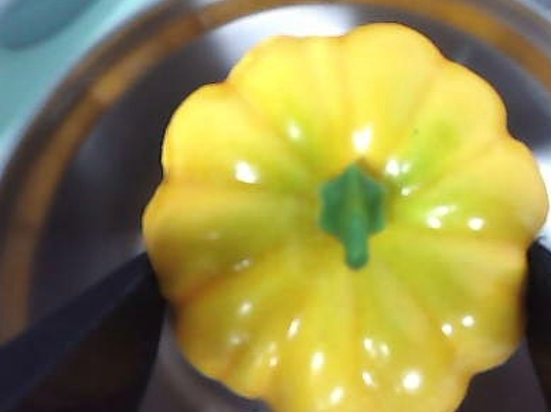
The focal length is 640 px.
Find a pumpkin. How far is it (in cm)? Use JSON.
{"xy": [349, 228], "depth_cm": 9.8}
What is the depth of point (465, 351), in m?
0.098
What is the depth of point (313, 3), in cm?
14.2
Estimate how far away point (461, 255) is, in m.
0.102
